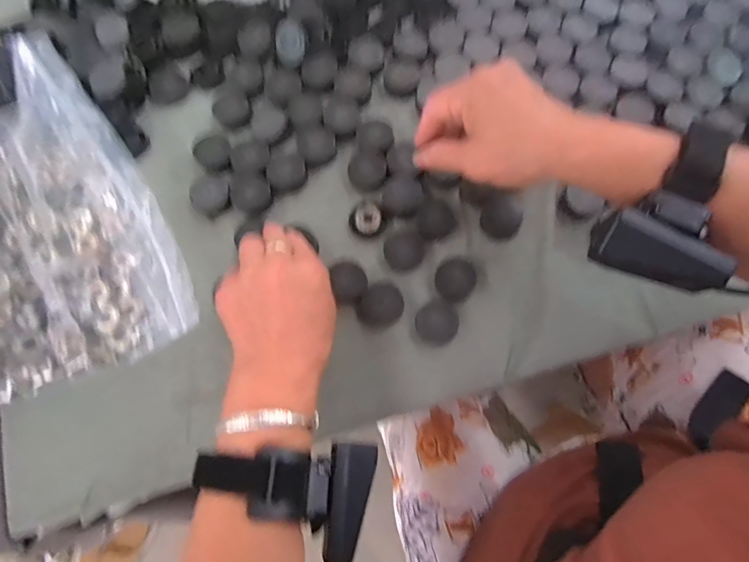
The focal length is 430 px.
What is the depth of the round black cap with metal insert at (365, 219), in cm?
36.2
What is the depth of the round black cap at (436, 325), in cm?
34.0
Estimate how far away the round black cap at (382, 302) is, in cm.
34.2
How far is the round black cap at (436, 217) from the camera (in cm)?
35.6
